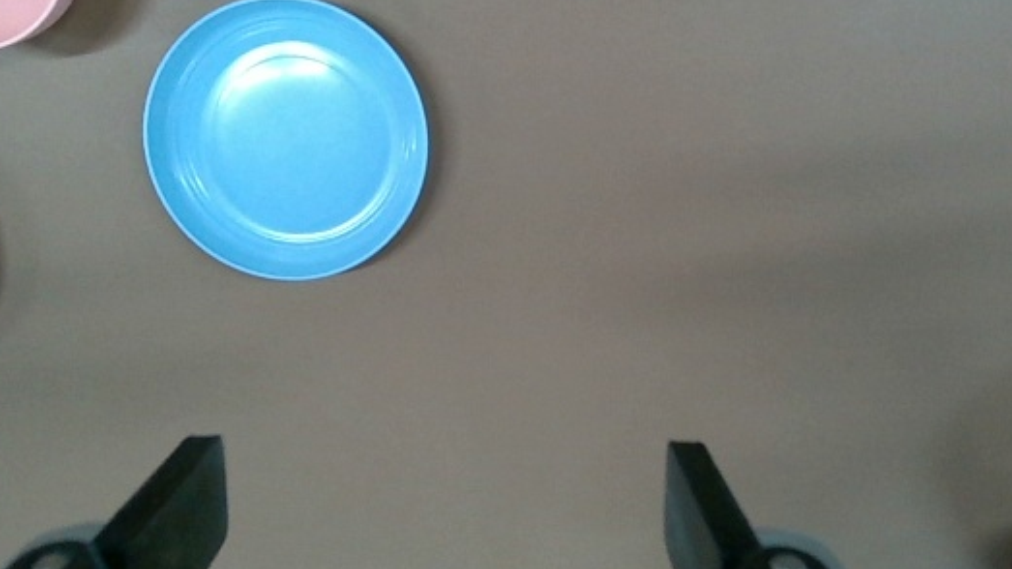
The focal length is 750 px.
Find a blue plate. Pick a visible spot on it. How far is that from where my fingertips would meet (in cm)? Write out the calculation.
Where the fingertips would meet: pixel (452, 459), depth: about 16.4 cm
Blue plate: pixel (289, 136), depth: about 53.6 cm
Forward = object depth - fingertip depth = 53.6 - 16.4 = 37.2 cm
Right of the fingertips: about -14.2 cm
Down from the fingertips: about -9.6 cm
Distance = sqrt(forward^2 + right^2 + down^2) = sqrt(37.2^2 + (-14.2)^2 + (-9.6)^2) = 41.0 cm
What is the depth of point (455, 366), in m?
0.566
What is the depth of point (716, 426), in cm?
56.9
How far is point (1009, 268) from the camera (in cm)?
54.3
